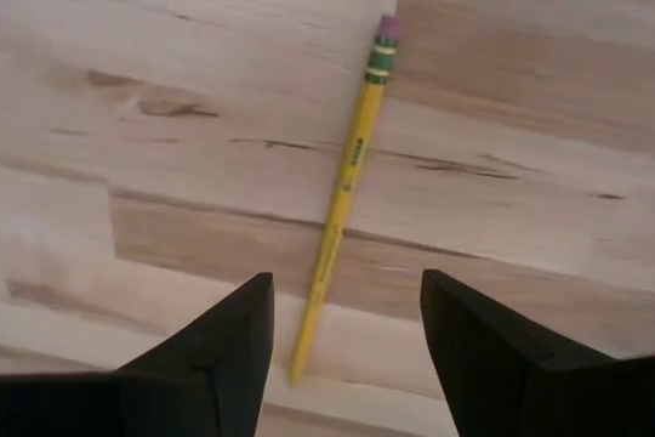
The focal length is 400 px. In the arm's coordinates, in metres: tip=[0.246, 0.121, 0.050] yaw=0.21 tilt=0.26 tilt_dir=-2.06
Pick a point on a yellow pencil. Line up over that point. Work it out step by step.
Yellow pencil: pixel (341, 200)
Going straight down, the gripper lands at: (361, 190)
Gap right in the image ≈ -0.007 m
Gap up in the image ≈ -0.004 m
Image right, in the arm's axes = (cos(yaw), sin(yaw)) = (cos(0.21), sin(0.21)) = (0.978, 0.208)
Image up, in the arm's axes = (-sin(yaw), cos(yaw)) = (-0.208, 0.978)
Move = gap right * image right + gap up * image up = -0.007 * (0.978, 0.208) + (-0.004) * (-0.208, 0.978) = (-0.006, -0.005) m
New position = tip + move = (0.246, 0.121) + (-0.006, -0.005) = (0.240, 0.116) m
Length of the move = sqrt((-0.006)^2 + (-0.005)^2) = 0.008 m
Lined up already (within 0.02 m)? 0.008 < 0.02, so yes
